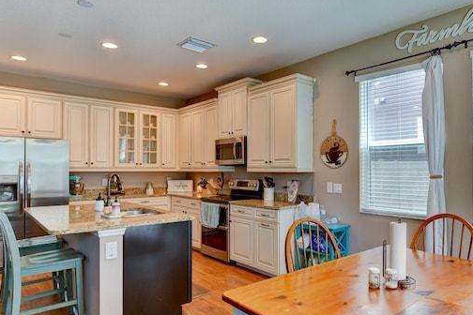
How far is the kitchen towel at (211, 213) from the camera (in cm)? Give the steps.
Edge pixels: (210, 202), (210, 228)
Actual span ≈ 36.0 cm
Span in the image = 228 - 202 = 26 px
Focal length ≈ 330 px
Distance from the camera = focal length · actual span / span in the image = 330 · 36.0 / 26 = 456.9 cm
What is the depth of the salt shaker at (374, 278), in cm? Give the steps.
Edge pixels: (374, 267), (374, 289)
Actual span ≈ 9.9 cm
Span in the image = 289 - 267 = 22 px
Distance from the camera = focal length · actual span / span in the image = 330 · 9.9 / 22 = 148.5 cm
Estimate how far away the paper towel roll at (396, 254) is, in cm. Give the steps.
Edge pixels: (399, 221), (398, 280)
Actual span ≈ 27.9 cm
Span in the image = √((399 - 398)² + (280 - 221)²) = 59 px
Distance from the camera = focal length · actual span / span in the image = 330 · 27.9 / 59 = 156.1 cm
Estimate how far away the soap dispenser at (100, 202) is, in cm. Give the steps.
Edge pixels: (100, 192), (99, 212)
Actual span ≈ 18.5 cm
Span in the image = √((100 - 99)² + (212 - 192)²) = 20 px
Distance from the camera = focal length · actual span / span in the image = 330 · 18.5 / 20 = 305.2 cm
